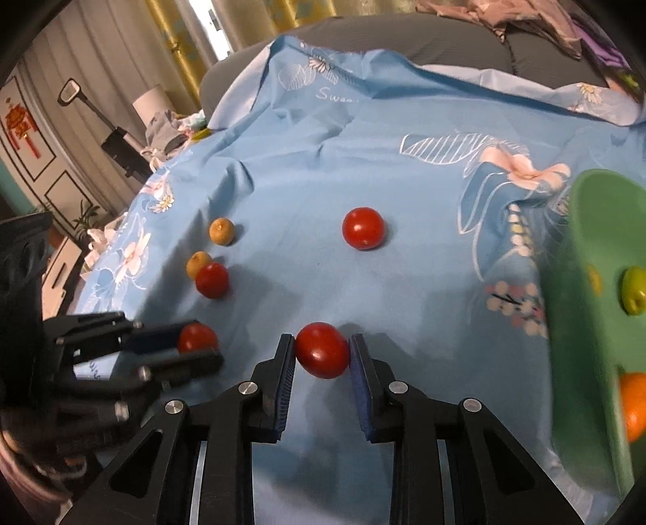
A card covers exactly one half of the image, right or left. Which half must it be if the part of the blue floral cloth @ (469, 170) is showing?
left
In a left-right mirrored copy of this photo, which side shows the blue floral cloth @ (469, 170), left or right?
left
